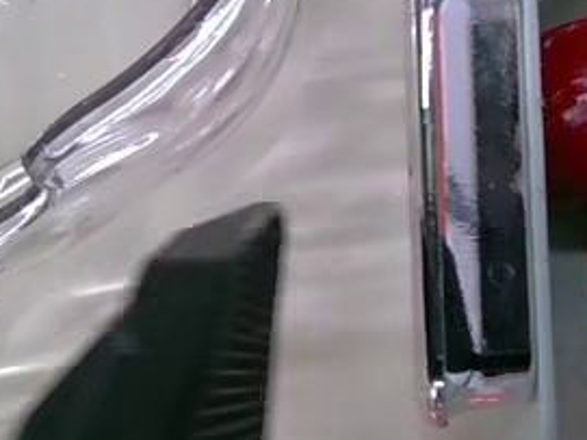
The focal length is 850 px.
Operator: Which is farther from the spot the photo was taken from, the surface at <533, 163> or the surface at <364, 285>?
Robot: The surface at <364, 285>.
Operator: Which is nearest the camera out of the surface at <585, 371> and the surface at <477, 102>?
Robot: The surface at <477, 102>.
Operator: In this picture, how far from the camera is the surface at <449, 287>? Roughly is fine.
Robot: 9 cm.
Operator: Estimate the true distance between the surface at <585, 371> and the surface at <206, 402>. Roughly is fine.
Robot: 9 cm.
Operator: Tell me how far into the scene the surface at <206, 402> sits, measured from the camera. Roughly is fine.
Robot: 7 cm.
Operator: depth from camera for the surface at <512, 384>
Roughly is fine.
Robot: 9 cm.
